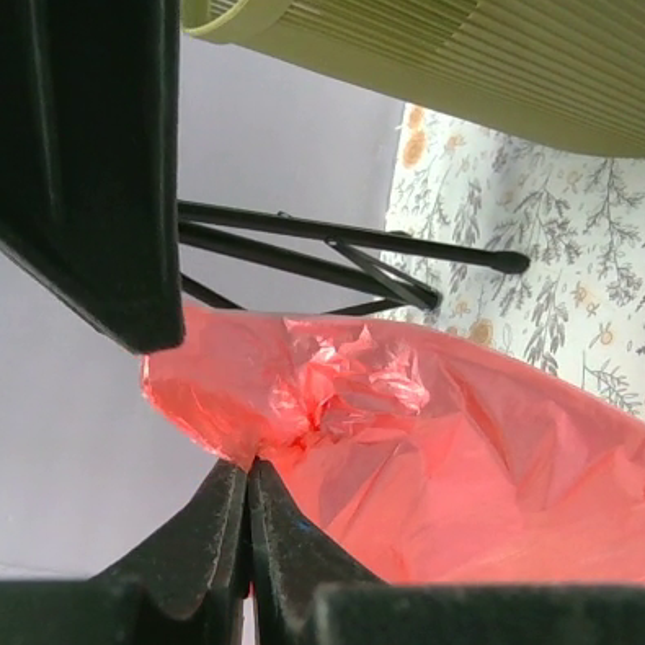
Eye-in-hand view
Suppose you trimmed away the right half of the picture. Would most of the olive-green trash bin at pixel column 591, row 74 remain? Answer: No
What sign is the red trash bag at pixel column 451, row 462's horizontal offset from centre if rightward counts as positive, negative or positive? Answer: Positive
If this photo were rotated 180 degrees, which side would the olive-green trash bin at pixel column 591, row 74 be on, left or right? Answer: Left
